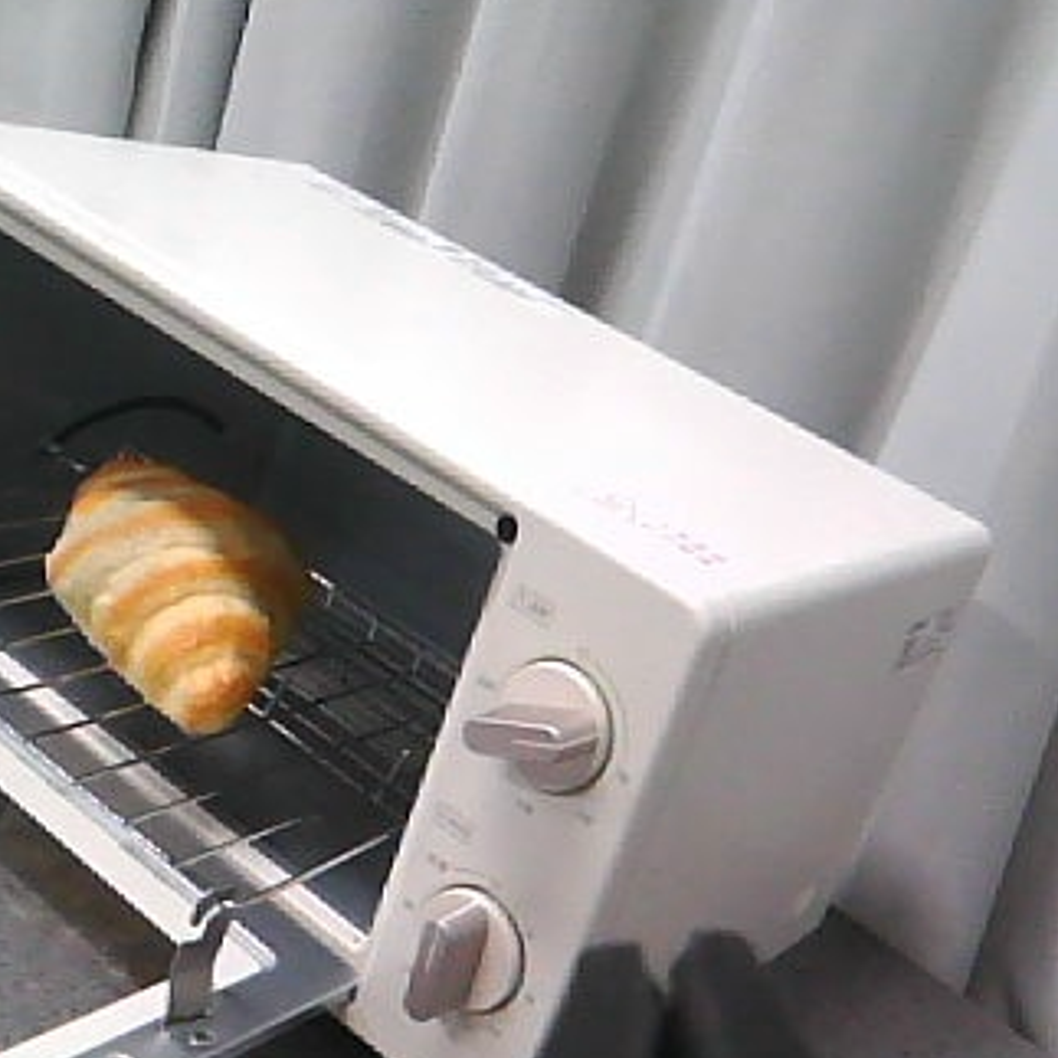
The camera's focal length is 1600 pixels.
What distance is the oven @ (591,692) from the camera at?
16.6 in
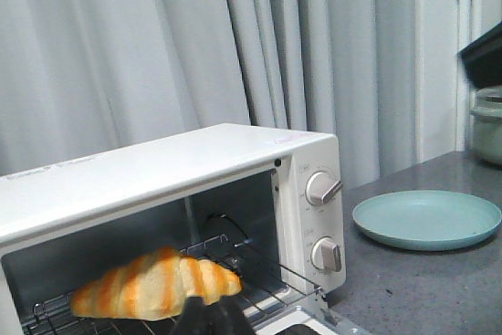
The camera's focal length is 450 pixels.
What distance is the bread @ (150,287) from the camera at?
15.4 in
